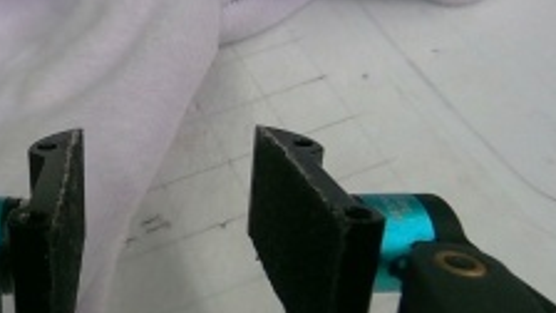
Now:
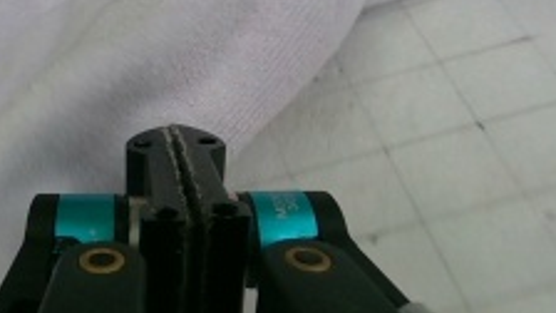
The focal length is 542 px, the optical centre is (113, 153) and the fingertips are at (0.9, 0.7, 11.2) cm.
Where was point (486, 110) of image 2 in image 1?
[297, 129]
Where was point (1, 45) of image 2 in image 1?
out of view
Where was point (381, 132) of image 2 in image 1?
[226, 150]
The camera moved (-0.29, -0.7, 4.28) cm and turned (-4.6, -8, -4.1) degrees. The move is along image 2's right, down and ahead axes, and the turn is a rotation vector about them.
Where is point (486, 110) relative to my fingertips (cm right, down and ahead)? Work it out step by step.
Match in image 1: (297, 129)
Lens distortion: small
With the camera's turn undone = (297, 129) rotated by (4.6, 8, 4.1) degrees = (391, 99)
Shift in x = 391 - 486 = -95 px
Pixels from centre = 391 - 113 = 278 px
Depth = (focal length × move right - pixels from centre × move ahead) / shift = (542 × (-0.29) - 278 × 4.28) / (-95) = (-157.18 - 1189.84) / (-95) = -1347.02 / (-95) = 14.2 cm
Right of the camera = (x - centre x) × depth / focal length = (486 - 113) × 14.2 / 542 = 9.8 cm
Down from the camera = (y - centre y) × depth / focal length = (110 - 153) × 14.2 / 542 = -1.1 cm
Offset = (right, down, depth) - fingertips = (9.8, -1.1, 14.2) - (0.9, 0.7, 11.2) = (8.9, -1.8, 3.0) cm
Would the fingertips close on that exact spot? no
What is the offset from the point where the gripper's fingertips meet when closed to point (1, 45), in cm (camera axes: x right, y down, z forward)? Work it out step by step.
Match in image 1: out of view, so can't triangulate
Depth ≈ 17.2 cm
Right of the camera = (x - centre x) × depth / focal length = (1 - 113) × 17.2 / 542 = -3.6 cm
Down from the camera = (y - centre y) × depth / focal length = (45 - 153) × 17.2 / 542 = -3.4 cm
Offset = (right, down, depth) - fingertips = (-3.6, -3.4, 17.2) - (0.9, 0.7, 11.2) = (-4.5, -4.1, 6.0) cm
Would the fingertips close on that exact spot? no
